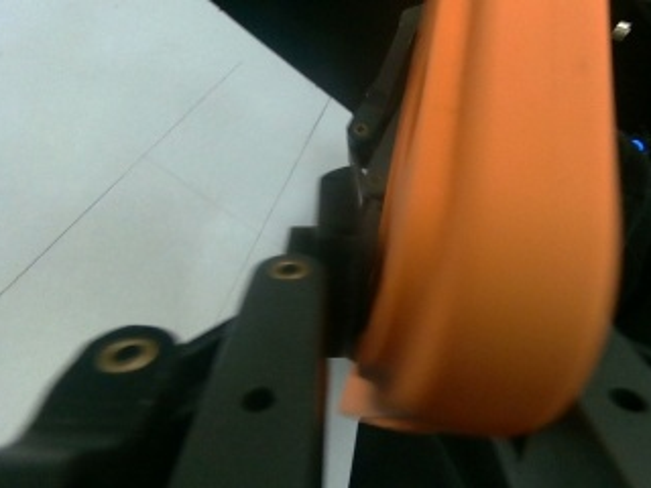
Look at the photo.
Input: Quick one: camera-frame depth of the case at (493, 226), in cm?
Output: Approximately 5.0 centimeters.
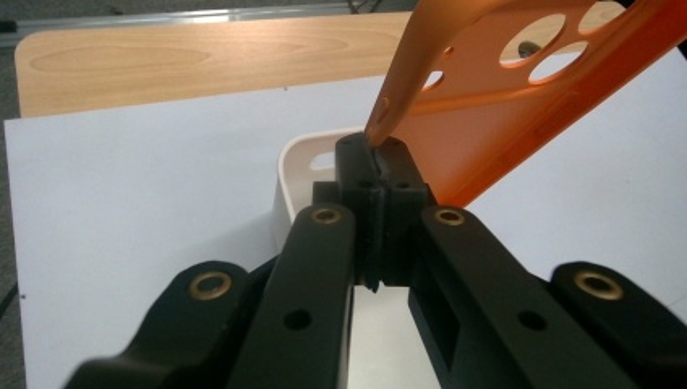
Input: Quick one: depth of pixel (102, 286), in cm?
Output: Approximately 22.0 centimeters.
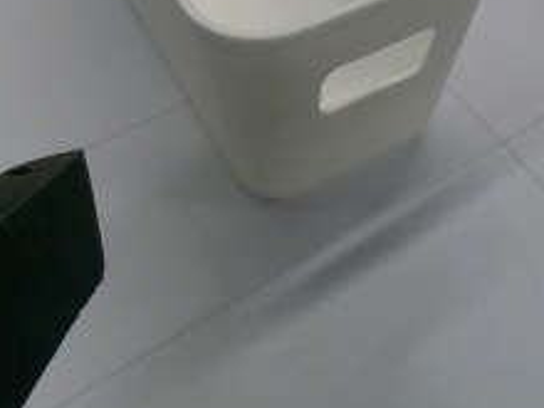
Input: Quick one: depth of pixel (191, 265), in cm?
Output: Approximately 20.5 centimeters.
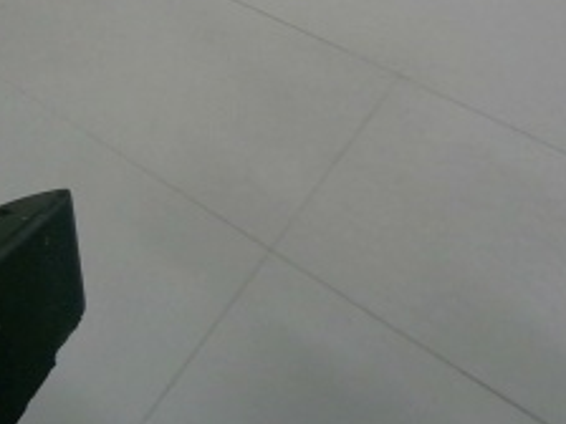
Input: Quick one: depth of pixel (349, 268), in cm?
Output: Approximately 19.7 centimeters.
